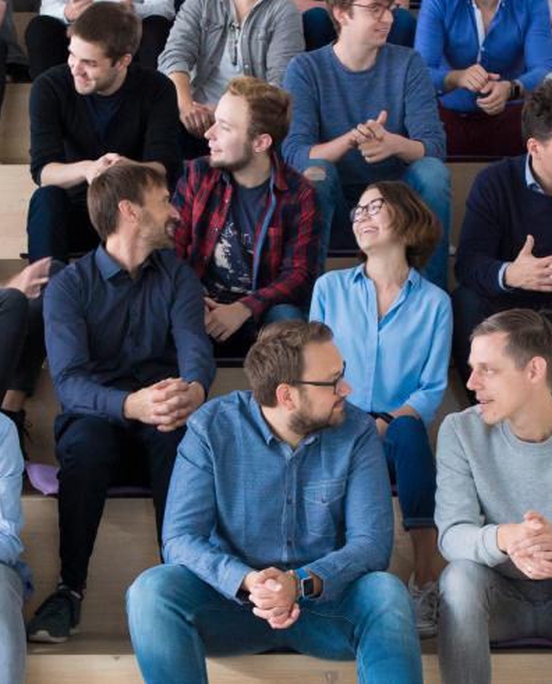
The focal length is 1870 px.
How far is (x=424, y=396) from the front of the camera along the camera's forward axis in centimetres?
361

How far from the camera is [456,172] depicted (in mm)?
4775

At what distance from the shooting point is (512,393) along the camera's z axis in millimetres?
3211

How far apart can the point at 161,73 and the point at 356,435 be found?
1.67 m

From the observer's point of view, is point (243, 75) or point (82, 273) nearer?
point (82, 273)

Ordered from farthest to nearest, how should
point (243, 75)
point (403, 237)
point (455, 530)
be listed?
1. point (243, 75)
2. point (403, 237)
3. point (455, 530)

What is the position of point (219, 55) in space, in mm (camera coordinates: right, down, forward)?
(-147, -747, 4855)

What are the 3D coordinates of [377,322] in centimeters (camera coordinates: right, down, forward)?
(20, -4, 373)

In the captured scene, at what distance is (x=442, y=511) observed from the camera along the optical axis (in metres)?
3.23

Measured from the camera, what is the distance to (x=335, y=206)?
4.40 metres

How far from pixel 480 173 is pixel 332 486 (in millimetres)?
1124

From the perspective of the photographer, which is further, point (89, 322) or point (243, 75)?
point (243, 75)

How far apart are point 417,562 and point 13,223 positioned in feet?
5.45

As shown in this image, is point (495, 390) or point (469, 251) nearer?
point (495, 390)

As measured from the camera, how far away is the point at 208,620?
10.2 feet

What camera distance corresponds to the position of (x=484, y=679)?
10.00 ft

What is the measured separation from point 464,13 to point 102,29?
3.79 feet

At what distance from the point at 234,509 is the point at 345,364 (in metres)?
0.51

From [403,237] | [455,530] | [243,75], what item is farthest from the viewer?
[243,75]

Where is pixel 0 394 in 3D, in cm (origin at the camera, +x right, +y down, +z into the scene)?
(-55, 11, 371)

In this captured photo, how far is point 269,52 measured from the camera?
482 cm

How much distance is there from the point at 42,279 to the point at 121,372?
371 mm

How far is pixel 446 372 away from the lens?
3712 millimetres
